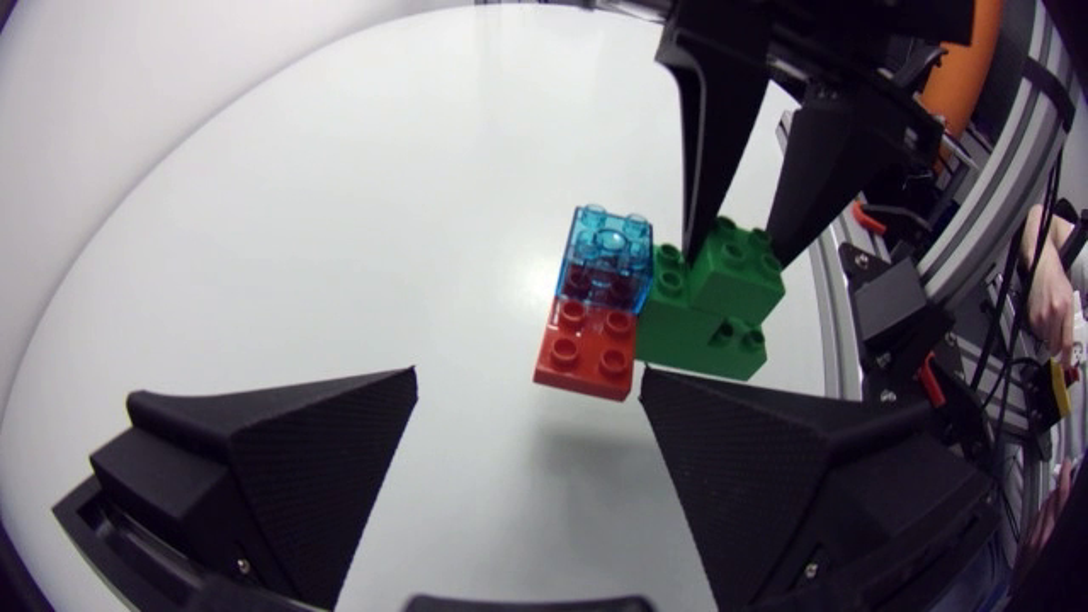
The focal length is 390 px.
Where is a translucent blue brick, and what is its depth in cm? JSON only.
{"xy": [606, 274], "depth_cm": 12.6}
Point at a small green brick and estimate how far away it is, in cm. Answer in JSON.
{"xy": [738, 289], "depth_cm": 11.6}
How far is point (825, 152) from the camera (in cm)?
10.2
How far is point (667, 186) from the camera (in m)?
0.329
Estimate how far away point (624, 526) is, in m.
0.161
